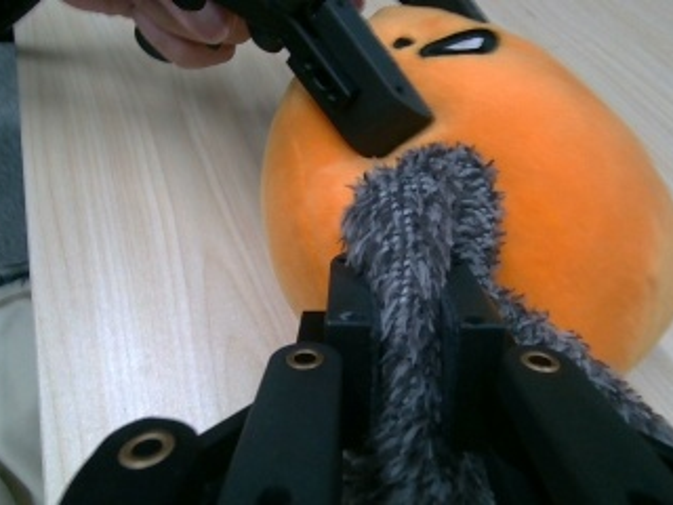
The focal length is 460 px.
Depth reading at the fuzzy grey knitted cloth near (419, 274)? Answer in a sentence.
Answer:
The fuzzy grey knitted cloth near (419, 274) has a depth from the camera of 8.3 cm.
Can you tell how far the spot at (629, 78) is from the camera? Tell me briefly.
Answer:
The spot at (629, 78) is at a depth of 29.7 cm.
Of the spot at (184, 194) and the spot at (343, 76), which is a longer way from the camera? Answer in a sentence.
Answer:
Of the spot at (184, 194) and the spot at (343, 76), the one farther from the camera is the spot at (184, 194).
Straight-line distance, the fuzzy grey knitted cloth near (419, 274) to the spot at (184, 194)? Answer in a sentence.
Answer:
The fuzzy grey knitted cloth near (419, 274) and the spot at (184, 194) are 15.9 cm apart.
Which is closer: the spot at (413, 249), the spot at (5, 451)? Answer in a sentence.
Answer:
From the camera's viewpoint, the closer of the spot at (413, 249) and the spot at (5, 451) is the spot at (413, 249).
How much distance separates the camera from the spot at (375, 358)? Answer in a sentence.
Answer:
By my estimate, the spot at (375, 358) is 7.8 cm from the camera.
